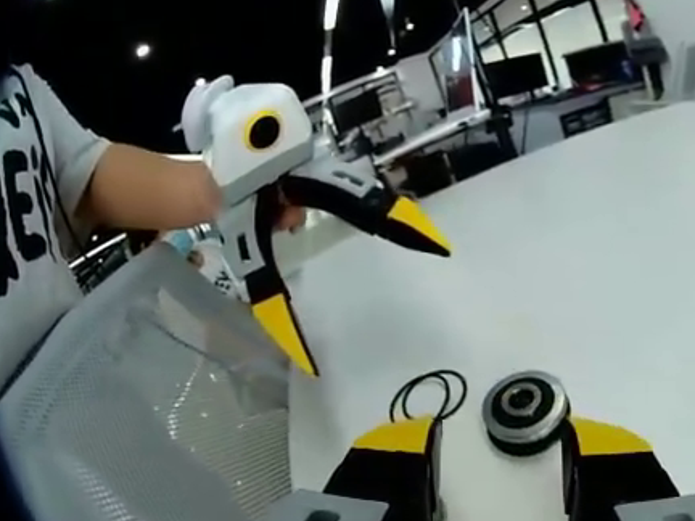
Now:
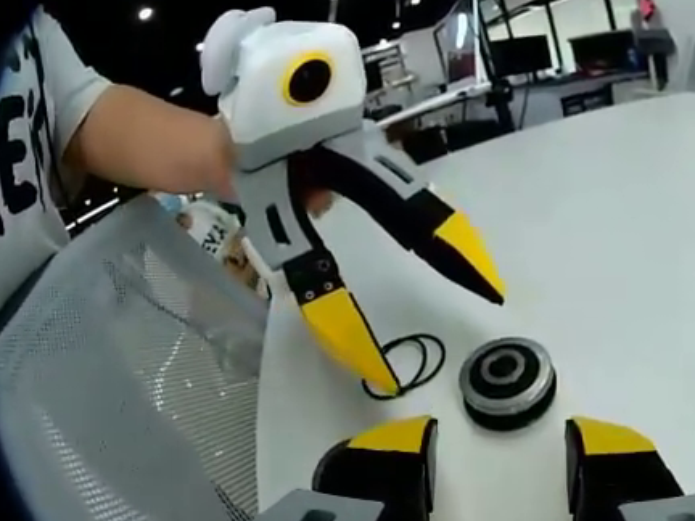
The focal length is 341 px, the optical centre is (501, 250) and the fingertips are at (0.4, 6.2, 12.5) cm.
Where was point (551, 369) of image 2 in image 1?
[564, 398]
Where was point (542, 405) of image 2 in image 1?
[557, 432]
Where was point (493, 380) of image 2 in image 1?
[513, 411]
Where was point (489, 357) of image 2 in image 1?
[509, 391]
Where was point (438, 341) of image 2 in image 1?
[459, 376]
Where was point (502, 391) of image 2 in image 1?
[522, 421]
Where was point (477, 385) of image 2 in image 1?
[498, 416]
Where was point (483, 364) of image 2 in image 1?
[503, 397]
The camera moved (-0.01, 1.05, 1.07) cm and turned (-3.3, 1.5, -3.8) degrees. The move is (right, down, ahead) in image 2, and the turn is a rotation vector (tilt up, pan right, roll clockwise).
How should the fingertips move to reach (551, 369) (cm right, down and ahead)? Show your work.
Same point in image 1: (564, 398)
Lens distortion: small
With the camera's turn undone = (564, 398) rotated by (3.3, -1.5, 3.8) degrees = (544, 378)
Shift in y = 378 − 369 = 9 px, too small to triangulate
Depth by eye ≈ 13.7 cm
Right of the camera ≈ 2.1 cm
Down from the camera ≈ 5.0 cm
Offset = (right, down, depth) − fingertips = (2.1, 5.0, 13.7) − (0.4, 6.2, 12.5) = (1.7, -1.2, 1.2) cm
Between the fingers? maybe
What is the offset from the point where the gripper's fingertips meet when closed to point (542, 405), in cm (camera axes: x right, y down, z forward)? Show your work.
Same point in image 1: (557, 432)
Lens distortion: too large to triangulate
Depth by eye ≈ 12.9 cm
Right of the camera ≈ 1.7 cm
Down from the camera ≈ 6.4 cm
Offset = (right, down, depth) − fingertips = (1.7, 6.4, 12.9) − (0.4, 6.2, 12.5) = (1.3, 0.2, 0.4) cm
Between the fingers? yes
